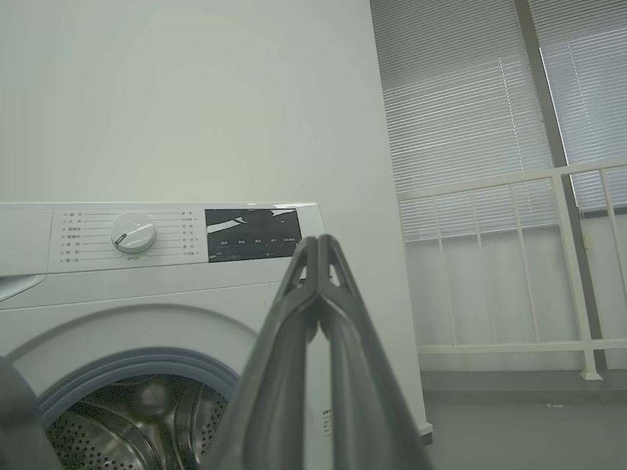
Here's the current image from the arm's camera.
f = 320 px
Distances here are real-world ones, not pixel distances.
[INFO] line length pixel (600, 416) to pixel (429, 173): 140 centimeters
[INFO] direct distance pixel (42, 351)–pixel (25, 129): 72 centimeters
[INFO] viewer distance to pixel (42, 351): 40 centimeters
